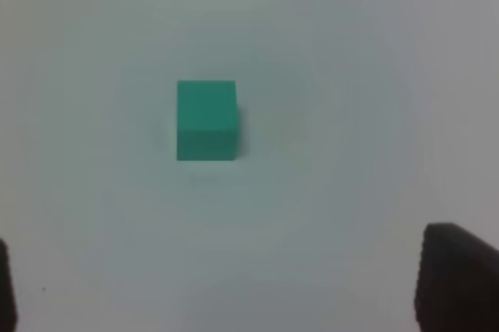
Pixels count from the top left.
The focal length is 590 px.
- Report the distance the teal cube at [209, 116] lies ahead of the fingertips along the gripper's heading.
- The along-axis distance from the fingertips to the teal cube at [209, 116] works out to 25.6 centimeters.
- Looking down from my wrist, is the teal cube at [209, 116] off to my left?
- No.
